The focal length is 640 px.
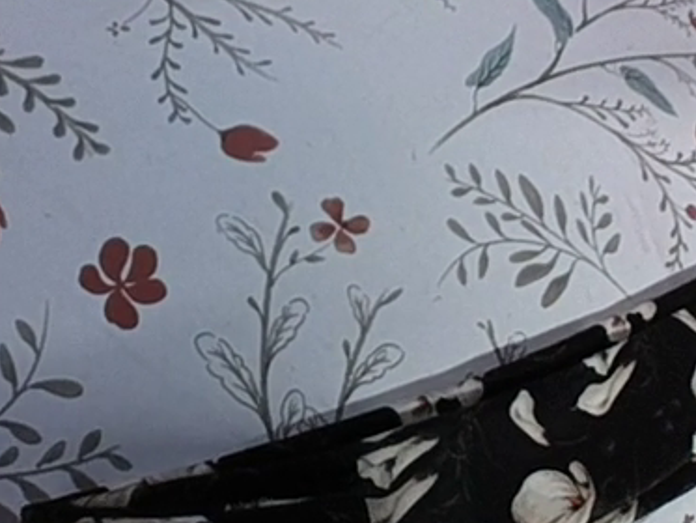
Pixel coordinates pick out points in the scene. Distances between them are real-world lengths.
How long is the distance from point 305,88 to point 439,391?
7.3cm

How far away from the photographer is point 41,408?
0.347ft

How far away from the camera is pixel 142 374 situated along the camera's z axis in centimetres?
11.3

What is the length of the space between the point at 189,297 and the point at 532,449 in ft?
0.24

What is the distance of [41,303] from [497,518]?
0.10 meters

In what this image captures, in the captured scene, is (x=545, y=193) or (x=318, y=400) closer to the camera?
(x=318, y=400)

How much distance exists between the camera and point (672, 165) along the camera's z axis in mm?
170

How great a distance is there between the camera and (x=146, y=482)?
10.5 centimetres

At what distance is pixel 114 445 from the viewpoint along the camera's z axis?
4.25 inches

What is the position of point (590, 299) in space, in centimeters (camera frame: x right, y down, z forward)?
(5.9, 1.0, 14.6)

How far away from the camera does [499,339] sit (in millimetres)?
136

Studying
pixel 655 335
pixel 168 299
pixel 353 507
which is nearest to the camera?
pixel 353 507

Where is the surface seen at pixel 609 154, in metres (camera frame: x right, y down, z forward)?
(0.072, -0.029, 0.163)

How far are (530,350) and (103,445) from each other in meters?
0.09

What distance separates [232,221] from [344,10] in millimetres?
64

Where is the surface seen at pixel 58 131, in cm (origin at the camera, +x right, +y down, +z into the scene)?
(-6.0, -2.7, 12.1)

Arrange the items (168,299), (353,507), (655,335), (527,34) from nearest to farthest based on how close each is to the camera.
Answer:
1. (353,507)
2. (168,299)
3. (655,335)
4. (527,34)

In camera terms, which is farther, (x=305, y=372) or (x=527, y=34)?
(x=527, y=34)

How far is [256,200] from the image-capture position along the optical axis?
13.0 cm

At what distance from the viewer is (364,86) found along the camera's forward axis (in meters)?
0.15

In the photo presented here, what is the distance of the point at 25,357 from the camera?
107 mm

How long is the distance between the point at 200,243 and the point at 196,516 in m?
0.05

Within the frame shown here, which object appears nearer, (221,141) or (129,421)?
(129,421)
